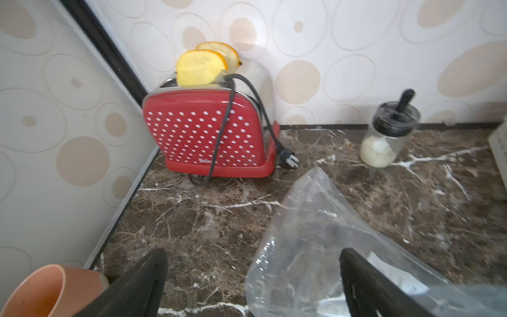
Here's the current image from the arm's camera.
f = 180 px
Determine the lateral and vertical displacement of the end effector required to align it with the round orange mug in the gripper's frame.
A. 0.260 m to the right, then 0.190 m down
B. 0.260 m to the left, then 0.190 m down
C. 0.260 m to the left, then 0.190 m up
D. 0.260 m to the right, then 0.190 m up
B
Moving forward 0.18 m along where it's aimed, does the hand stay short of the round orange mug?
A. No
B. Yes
A
